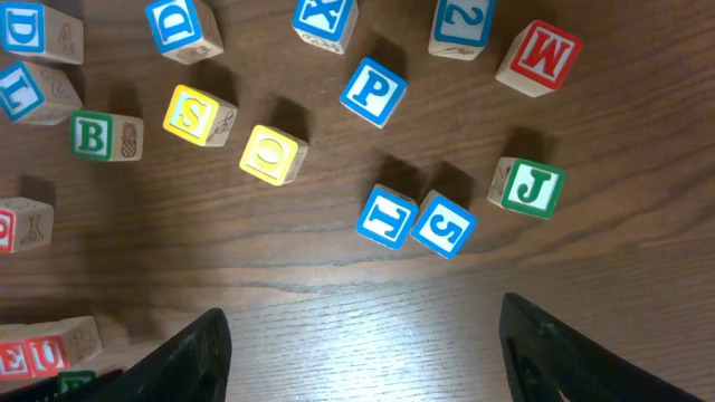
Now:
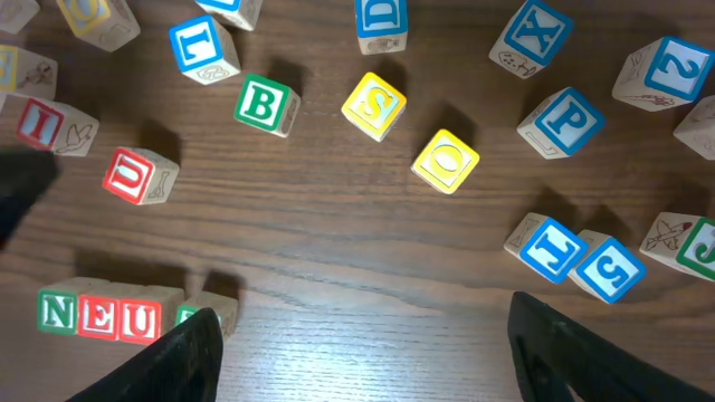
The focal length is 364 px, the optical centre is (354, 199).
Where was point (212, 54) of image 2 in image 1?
[35, 98]
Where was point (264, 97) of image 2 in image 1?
[92, 130]
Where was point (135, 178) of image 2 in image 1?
[2, 229]
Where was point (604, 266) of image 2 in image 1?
[437, 224]
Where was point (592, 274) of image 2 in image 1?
[428, 234]
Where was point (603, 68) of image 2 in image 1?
[416, 26]
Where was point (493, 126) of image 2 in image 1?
[324, 108]
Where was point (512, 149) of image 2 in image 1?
[347, 125]
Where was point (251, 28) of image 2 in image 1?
[80, 62]
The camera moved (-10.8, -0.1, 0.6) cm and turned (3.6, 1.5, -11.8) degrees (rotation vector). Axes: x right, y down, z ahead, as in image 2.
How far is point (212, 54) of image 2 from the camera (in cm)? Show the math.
In image 1: (35, 98)
Lens distortion: small
Corrected for the turn = (35, 98) rotated by (-3.6, -1.5, 11.8) degrees = (50, 56)
Shift in x = 50 − 212 = -162 px
Pixels from centre = 50 − 354 = -304 px
Depth = (focal length × move right − pixels from centre × move ahead) / shift = (364 × (-10.8) − (-304) × 0.6) / (-162) = (-3931.2 − (-182.4)) / (-162) = -3748.8 / (-162) = 23.1 cm
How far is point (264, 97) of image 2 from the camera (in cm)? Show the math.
In image 1: (92, 130)
Lens distortion: small
Corrected for the turn = (92, 130) rotated by (-3.6, -1.5, 11.8) degrees = (99, 99)
Shift in x = 99 − 264 = -165 px
Pixels from centre = 99 − 354 = -255 px
Depth = (focal length × move right − pixels from centre × move ahead) / shift = (364 × (-10.8) − (-255) × 0.6) / (-165) = (-3931.2 − (-153)) / (-165) = -3778.2 / (-165) = 22.9 cm
